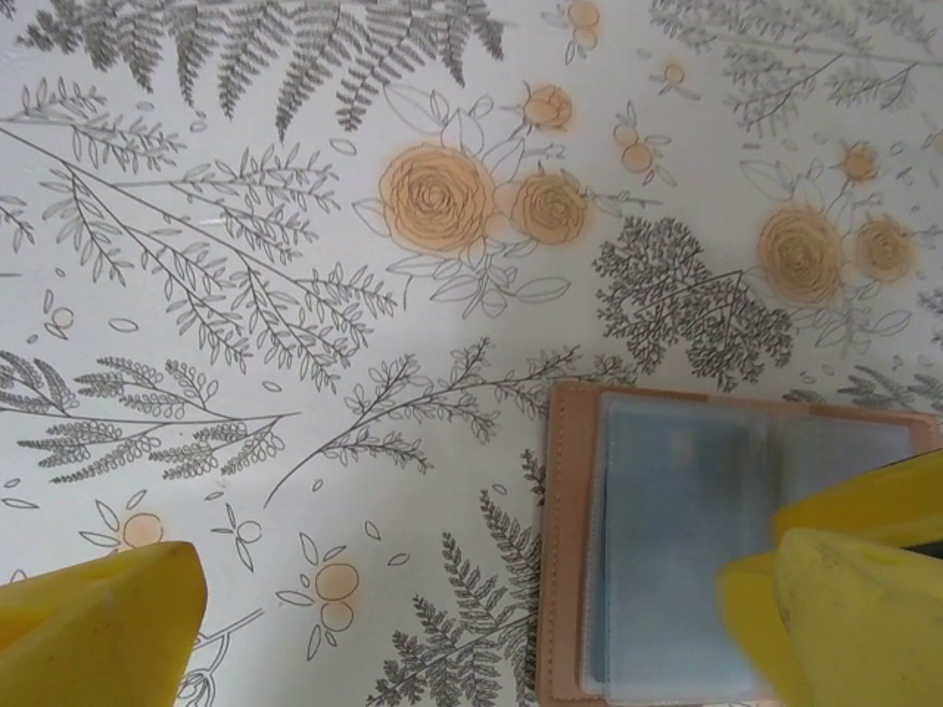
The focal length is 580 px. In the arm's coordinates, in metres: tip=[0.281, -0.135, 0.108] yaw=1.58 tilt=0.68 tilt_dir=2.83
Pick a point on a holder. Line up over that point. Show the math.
Holder: at (707, 545)
Spot straight below the gripper: (415, 516)
Gap right in the picture ≈ 0.103 m
Gap up in the picture ≈ -0.014 m
Picture right, in the arm's axes = (cos(yaw), sin(yaw)) = (cos(1.58), sin(1.58)) = (-0.009, 1.000)
Picture up, in the arm's axes = (-sin(yaw), cos(yaw)) = (-1.000, -0.009)
Move = gap right · picture right + gap up · picture up = 0.103 · (-0.009, 1.000) + (-0.014) · (-1.000, -0.009) = (0.013, 0.103) m
Target = tip + move = (0.281, -0.135) + (0.013, 0.103) = (0.294, -0.032) m
Length of the move = √(0.013² + 0.103²) = 0.104 m
Already lined up (within 0.02 m)? 0.104 ≥ 0.02, so no
